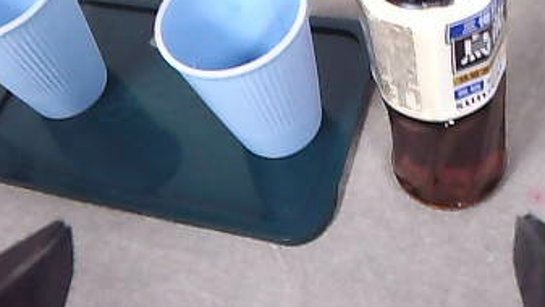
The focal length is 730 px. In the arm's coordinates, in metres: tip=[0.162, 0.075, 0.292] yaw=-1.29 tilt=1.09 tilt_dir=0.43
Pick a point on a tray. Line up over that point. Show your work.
Tray: at (168, 168)
Spot straight below the gripper: below the picture
Error right in the picture ≈ -0.152 m
Error up in the picture ≈ 0.188 m
Picture right, in the arm's axes = (cos(yaw), sin(yaw)) = (cos(-1.29), sin(-1.29)) = (0.277, -0.961)
Picture up, in the arm's axes = (-sin(yaw), cos(yaw)) = (0.961, 0.277)
Move = error right × picture right + error up × picture up = -0.152 × (0.277, -0.961) + 0.188 × (0.961, 0.277) = (0.139, 0.198) m
Target = tip + move = (0.162, 0.075) + (0.139, 0.198) = (0.301, 0.273) m
Length of the move = √(0.139² + 0.198²) = 0.242 m
Lined up to begin with (within 0.02 m)? 0.242 ≥ 0.02, so no
